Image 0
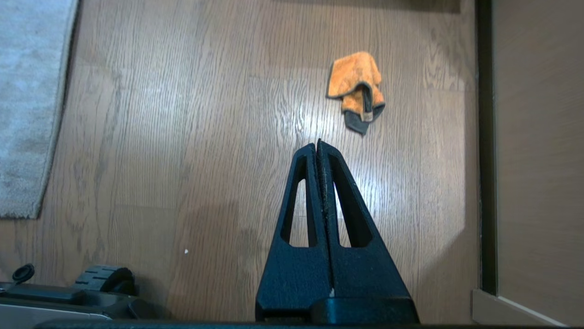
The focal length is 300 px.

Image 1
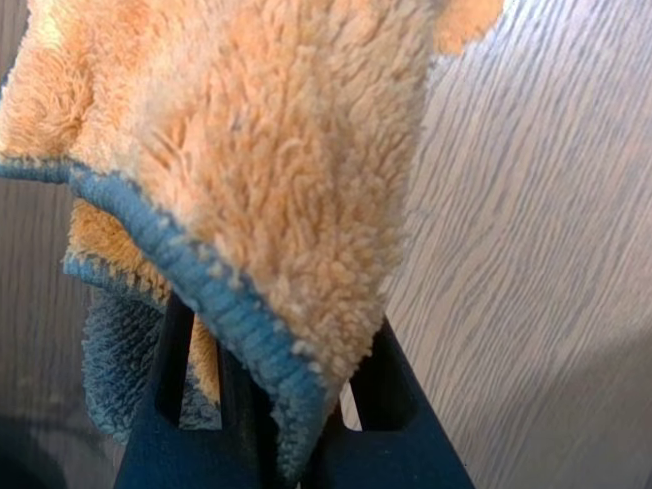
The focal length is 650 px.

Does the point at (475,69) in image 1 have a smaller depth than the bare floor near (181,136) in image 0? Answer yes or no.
Yes
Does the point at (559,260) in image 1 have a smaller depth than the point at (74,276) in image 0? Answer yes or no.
Yes
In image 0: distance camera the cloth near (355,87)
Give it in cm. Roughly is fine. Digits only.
61
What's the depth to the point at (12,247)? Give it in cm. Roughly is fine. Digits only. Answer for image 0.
60
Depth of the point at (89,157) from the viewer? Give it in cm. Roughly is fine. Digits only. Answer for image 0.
63
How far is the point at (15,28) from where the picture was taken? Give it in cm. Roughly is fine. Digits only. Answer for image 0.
65
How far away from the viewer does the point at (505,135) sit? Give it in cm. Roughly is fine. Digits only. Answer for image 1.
44
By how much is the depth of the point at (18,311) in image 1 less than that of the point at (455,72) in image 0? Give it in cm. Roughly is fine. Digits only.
20
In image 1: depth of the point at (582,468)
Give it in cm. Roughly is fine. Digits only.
57
